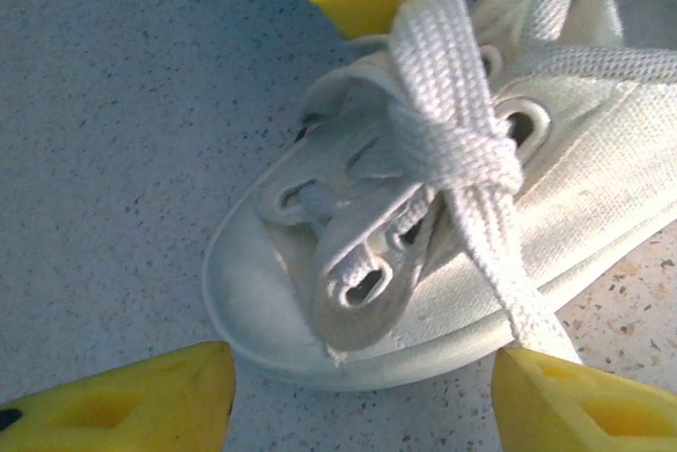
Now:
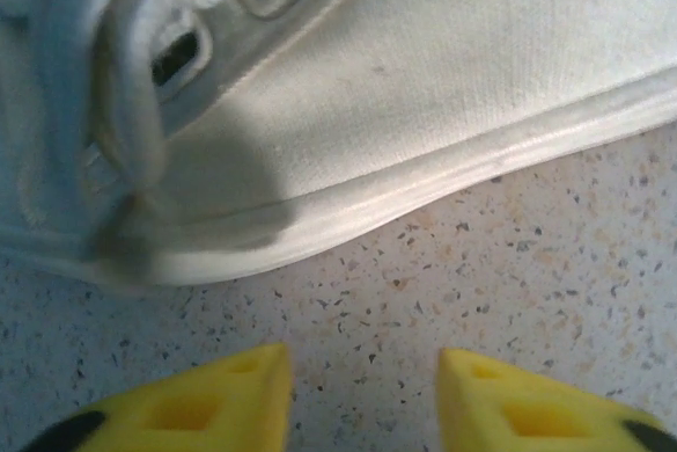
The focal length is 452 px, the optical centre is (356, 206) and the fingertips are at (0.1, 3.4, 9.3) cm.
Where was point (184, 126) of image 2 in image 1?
[437, 270]
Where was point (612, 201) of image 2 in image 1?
out of view
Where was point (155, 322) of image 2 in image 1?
[425, 415]
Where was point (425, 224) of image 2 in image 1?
[630, 271]
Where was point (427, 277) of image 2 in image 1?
[652, 317]
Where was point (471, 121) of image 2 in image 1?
[663, 198]
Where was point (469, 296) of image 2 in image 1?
out of view
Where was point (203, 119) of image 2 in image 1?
[452, 262]
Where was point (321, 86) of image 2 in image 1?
[539, 214]
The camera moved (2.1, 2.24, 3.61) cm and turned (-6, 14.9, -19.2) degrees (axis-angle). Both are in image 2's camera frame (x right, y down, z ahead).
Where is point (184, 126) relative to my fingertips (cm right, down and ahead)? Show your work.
Match in image 1: (437, 270)
Lens distortion: small
With the camera's turn undone = (437, 270) rotated by (6, -14.9, 19.2) degrees = (303, 226)
Shift in x = 303 − 184 = 119 px
Pixels from centre = 303 − 356 = -53 px
Depth = (focal length × move right − pixels from centre × move ahead) / shift = (452 × 2.1 − (-53) × 3.61) / 119 = (949.2 − (-191.33)) / 119 = 1140.53 / 119 = 9.6 cm
Right of the camera = (x − centre x) × depth / focal length = (184 − 356) × 9.6 / 452 = -3.7 cm
Down from the camera = (y − centre y) × depth / focal length = (126 − 206) × 9.6 / 452 = -1.7 cm
Offset = (right, down, depth) − fingertips = (-3.7, -1.7, 9.6) − (0.1, 3.4, 9.3) = (-3.8, -5.1, 0.3) cm
Between the fingers? no
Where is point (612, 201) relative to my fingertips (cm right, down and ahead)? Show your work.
Match in image 1: out of view, so can't triangulate
Depth by eye ≈ 12.8 cm
Right of the camera = (x − centre x) × depth / focal length = (612 − 356) × 12.8 / 452 = 7.2 cm
Down from the camera = (y − centre y) × depth / focal length = (201 − 206) × 12.8 / 452 = -0.1 cm
Offset = (right, down, depth) − fingertips = (7.2, -0.1, 12.8) − (0.1, 3.4, 9.3) = (7.1, -3.5, 3.5) cm
Between the fingers? no
